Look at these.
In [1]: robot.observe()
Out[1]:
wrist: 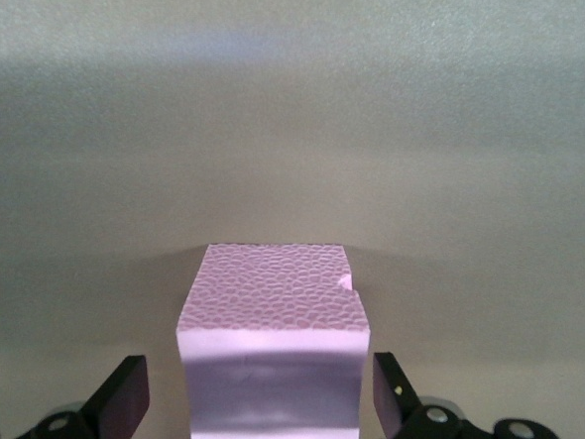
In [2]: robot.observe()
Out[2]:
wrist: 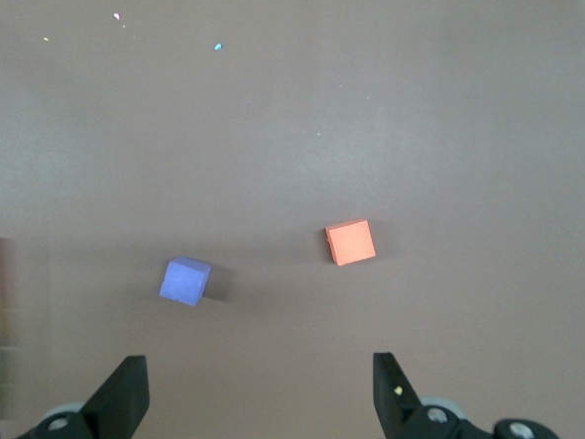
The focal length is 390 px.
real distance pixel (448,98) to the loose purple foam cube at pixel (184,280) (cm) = 53.0
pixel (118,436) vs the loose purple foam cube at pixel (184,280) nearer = pixel (118,436)
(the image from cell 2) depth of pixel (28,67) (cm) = 63.6
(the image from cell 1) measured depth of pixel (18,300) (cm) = 17.8
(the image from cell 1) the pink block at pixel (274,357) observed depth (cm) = 11.8
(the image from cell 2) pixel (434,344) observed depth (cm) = 68.0
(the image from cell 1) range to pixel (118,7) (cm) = 13.4
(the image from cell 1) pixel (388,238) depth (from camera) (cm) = 17.1
